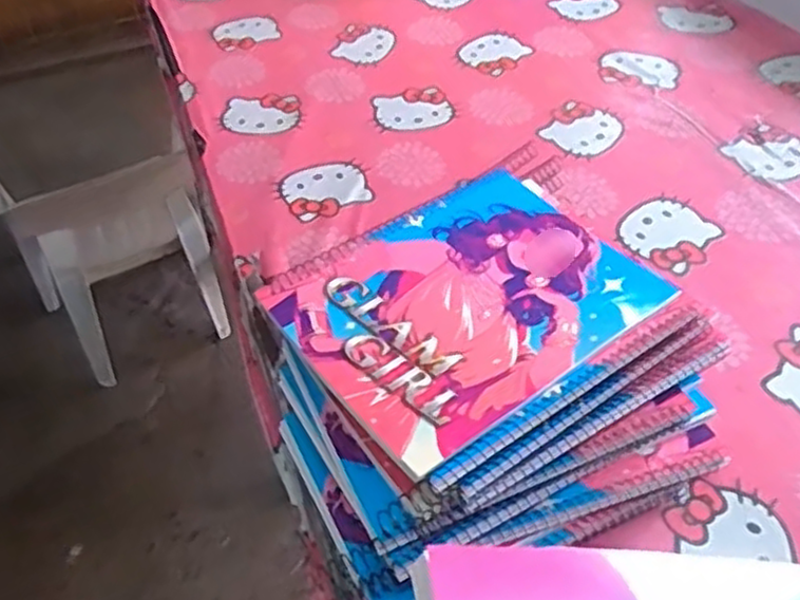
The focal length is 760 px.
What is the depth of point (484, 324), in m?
0.435
